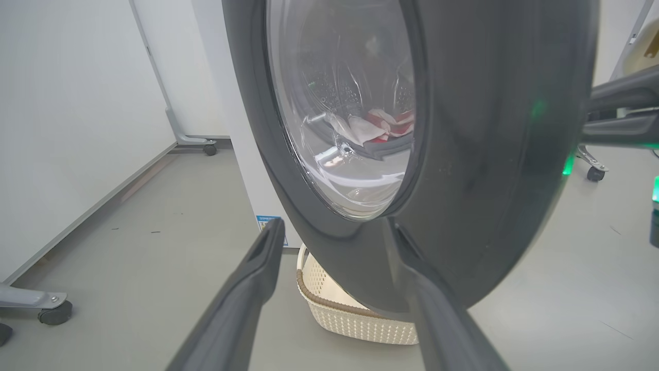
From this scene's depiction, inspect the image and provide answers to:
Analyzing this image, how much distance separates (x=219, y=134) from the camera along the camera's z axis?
1182 millimetres

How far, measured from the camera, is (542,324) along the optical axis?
498mm

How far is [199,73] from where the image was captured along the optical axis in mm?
1011

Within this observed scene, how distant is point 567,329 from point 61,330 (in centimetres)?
108.1

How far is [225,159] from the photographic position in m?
1.153

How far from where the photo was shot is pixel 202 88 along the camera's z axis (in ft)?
3.440

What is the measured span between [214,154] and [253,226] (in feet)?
1.994

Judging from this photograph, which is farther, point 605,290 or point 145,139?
point 145,139

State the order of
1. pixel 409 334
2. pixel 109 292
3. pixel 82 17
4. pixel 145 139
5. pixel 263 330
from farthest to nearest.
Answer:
pixel 145 139, pixel 82 17, pixel 109 292, pixel 263 330, pixel 409 334

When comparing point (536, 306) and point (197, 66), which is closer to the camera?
point (536, 306)

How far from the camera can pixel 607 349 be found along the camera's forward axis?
1.468 ft

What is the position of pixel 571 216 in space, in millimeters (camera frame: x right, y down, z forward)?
(731, 55, 745)

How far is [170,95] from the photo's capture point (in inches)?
42.41

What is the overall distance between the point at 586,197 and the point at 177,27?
5.117 feet

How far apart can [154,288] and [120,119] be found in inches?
25.39

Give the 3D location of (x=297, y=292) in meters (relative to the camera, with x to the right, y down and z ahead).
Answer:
(-0.077, 0.221, 0.590)

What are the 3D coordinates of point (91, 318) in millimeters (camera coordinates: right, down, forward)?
(-550, 277, 551)

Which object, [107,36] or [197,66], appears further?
[197,66]

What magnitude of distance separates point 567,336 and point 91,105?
1.378m

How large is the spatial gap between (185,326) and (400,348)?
44.8 cm

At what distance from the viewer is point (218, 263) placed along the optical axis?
67.1cm

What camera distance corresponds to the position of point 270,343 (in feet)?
1.639

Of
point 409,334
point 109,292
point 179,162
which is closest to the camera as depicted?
point 409,334
